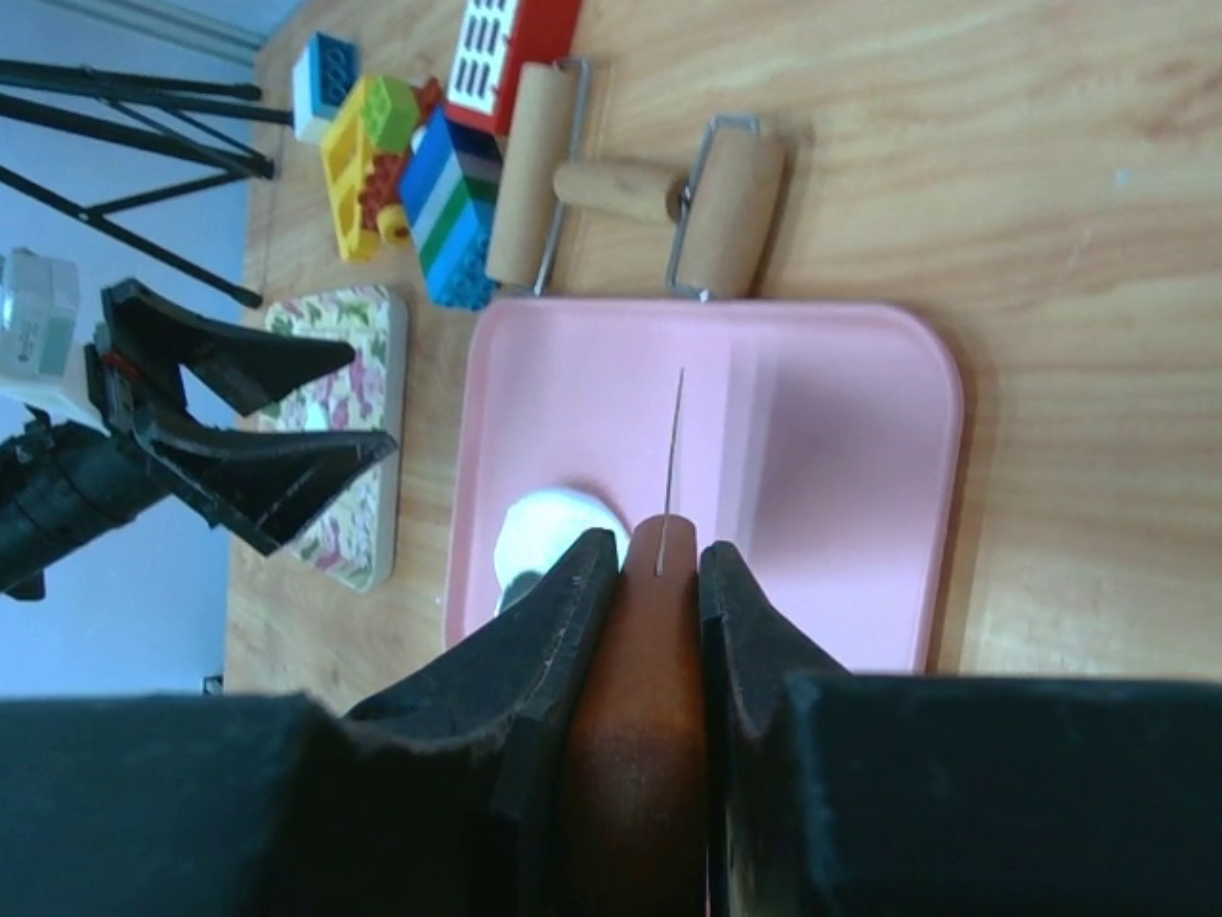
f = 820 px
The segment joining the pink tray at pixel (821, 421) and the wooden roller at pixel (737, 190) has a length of 9.1 centimeters.
